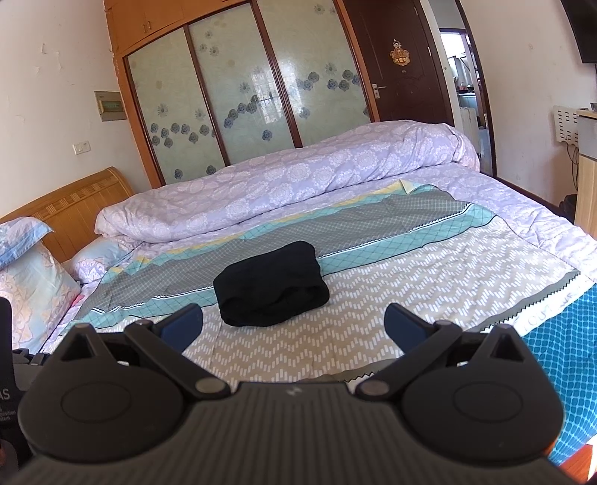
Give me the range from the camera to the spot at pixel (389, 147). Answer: 40.5 inches.
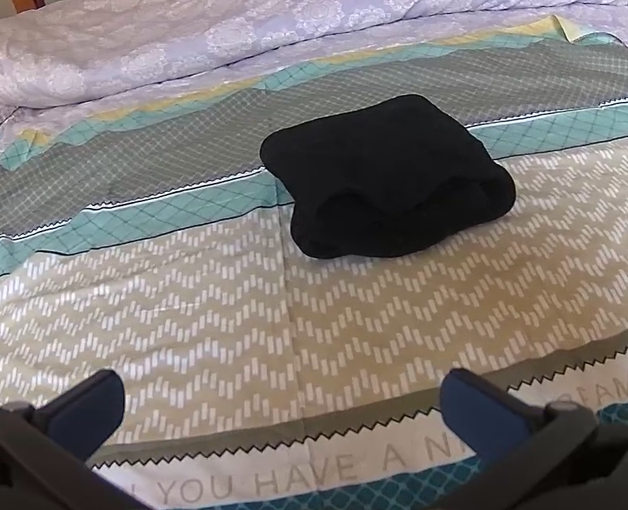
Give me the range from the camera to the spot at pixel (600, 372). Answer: 12.0 inches.
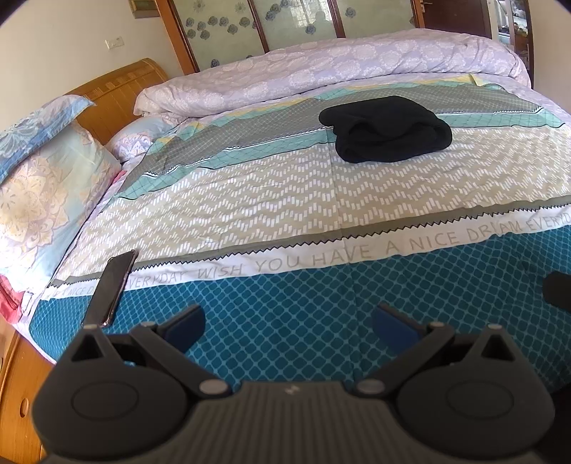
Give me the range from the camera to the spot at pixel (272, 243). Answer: 12.8 inches.
